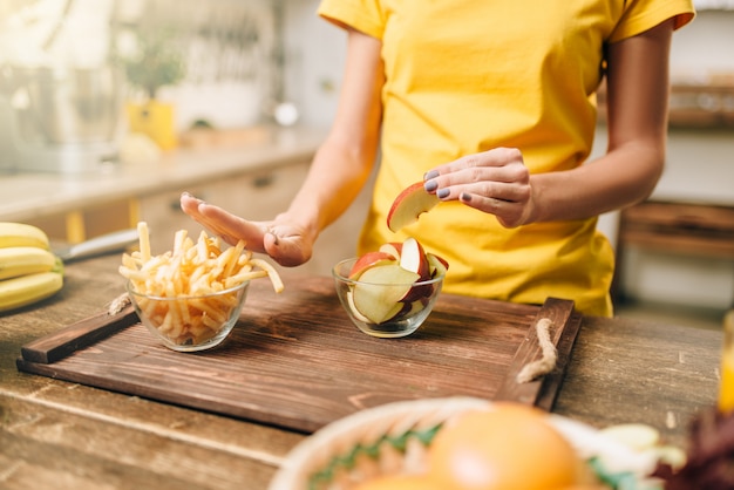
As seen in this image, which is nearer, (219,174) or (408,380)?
(408,380)

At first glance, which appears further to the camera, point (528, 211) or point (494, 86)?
point (494, 86)

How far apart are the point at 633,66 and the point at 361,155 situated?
1.70ft

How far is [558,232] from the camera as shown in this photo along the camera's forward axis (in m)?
1.19

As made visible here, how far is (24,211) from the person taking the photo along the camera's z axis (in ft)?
5.39

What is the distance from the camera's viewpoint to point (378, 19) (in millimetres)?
1281

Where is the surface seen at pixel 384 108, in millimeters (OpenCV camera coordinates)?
(35, -283, 1386)

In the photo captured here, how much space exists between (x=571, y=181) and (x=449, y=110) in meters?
0.26

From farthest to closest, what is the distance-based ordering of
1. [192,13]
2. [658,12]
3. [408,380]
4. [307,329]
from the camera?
[192,13]
[658,12]
[307,329]
[408,380]

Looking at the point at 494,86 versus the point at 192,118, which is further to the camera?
the point at 192,118

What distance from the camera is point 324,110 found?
3.96 meters

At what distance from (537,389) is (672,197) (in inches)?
124

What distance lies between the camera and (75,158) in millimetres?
2117

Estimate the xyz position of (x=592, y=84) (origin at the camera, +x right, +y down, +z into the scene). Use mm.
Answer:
(406, -288, 1205)

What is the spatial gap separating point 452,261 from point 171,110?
1.99 metres

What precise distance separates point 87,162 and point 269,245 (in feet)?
4.65

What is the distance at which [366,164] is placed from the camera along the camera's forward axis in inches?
52.9

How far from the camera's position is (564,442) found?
0.43m

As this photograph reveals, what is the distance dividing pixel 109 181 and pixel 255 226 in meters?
1.24

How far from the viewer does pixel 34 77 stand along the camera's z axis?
208 centimetres

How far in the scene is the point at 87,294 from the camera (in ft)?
3.62

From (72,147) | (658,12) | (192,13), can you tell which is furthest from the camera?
(192,13)

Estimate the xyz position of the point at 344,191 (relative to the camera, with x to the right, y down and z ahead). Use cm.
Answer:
(-4, -10, 126)
